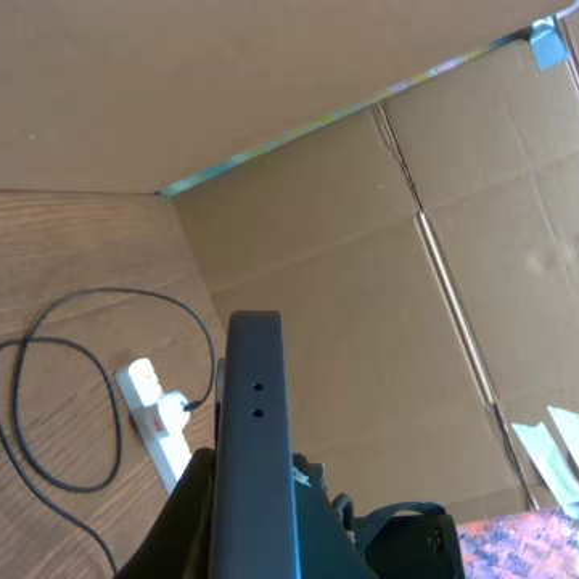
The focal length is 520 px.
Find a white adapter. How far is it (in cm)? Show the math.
Position in the image: (155, 407)
Opposite edges: (140, 432), (185, 410)
Size in the image = √((185 − 140)² + (432 − 410)²) = 50 px
Physical size ≈ 6.6 cm
Depth = focal length × physical size / size in the image = 520 × 6.6 / 50 = 68.6 cm
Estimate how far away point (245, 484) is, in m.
0.074
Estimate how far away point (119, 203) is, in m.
0.871
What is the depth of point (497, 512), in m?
0.973
